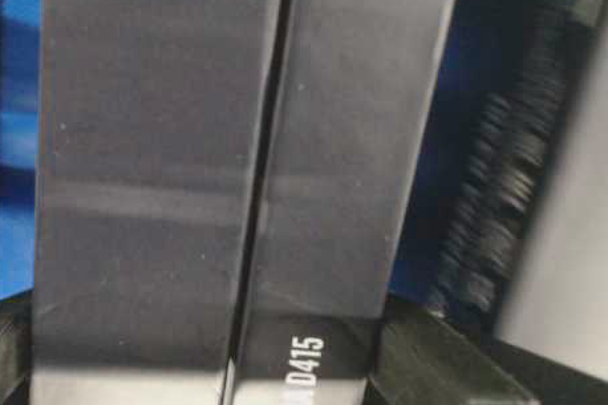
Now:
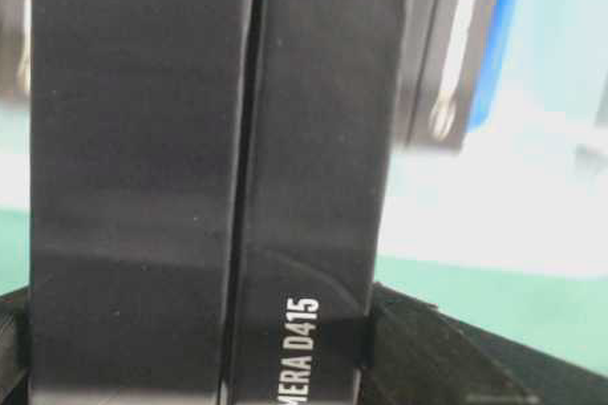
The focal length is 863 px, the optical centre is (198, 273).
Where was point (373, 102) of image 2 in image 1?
moved
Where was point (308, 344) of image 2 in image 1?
moved
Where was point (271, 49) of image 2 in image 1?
moved
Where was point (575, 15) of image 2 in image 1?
out of view
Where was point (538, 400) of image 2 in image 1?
on the gripper
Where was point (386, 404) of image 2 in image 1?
on the gripper
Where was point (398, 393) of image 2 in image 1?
on the gripper
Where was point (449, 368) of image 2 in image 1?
on the gripper
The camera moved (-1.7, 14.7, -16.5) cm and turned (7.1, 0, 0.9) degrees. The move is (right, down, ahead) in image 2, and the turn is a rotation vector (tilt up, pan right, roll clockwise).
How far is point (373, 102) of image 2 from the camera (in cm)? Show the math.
Match in image 1: it moved, so can't triangulate
Depth ≈ 10.8 cm
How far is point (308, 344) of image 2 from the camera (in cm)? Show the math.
Match in image 1: it moved, so can't triangulate
Depth ≈ 12.1 cm
